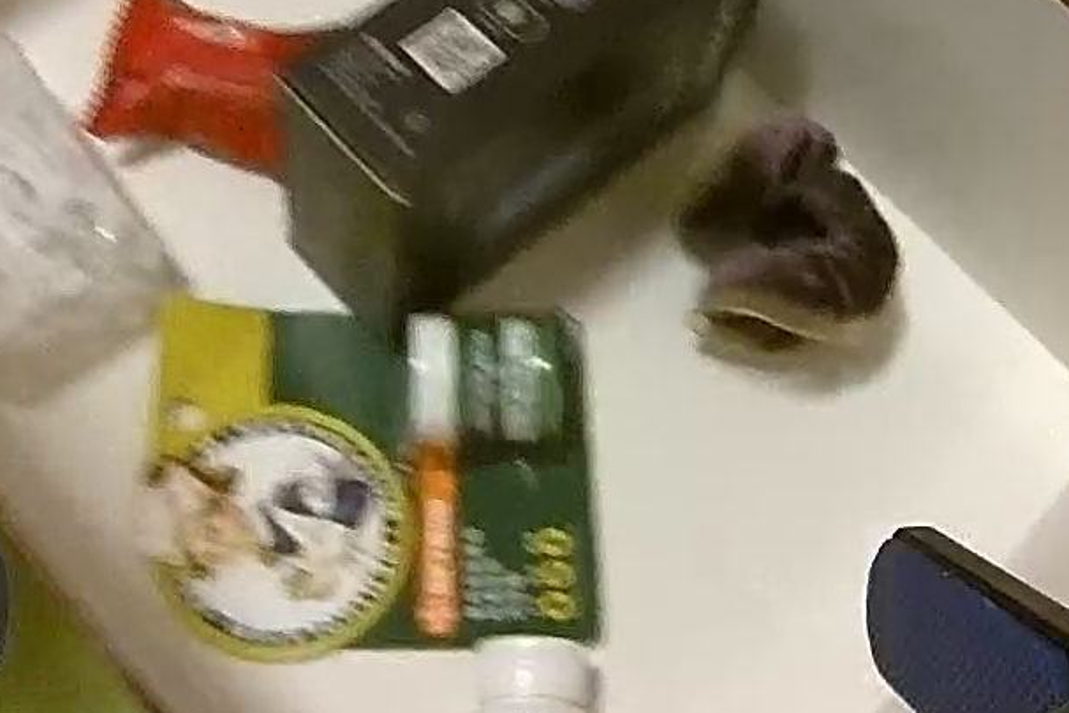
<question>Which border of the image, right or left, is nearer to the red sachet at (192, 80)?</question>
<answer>Left.</answer>
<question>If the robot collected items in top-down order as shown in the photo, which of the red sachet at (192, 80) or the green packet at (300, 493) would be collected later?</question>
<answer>The green packet.</answer>
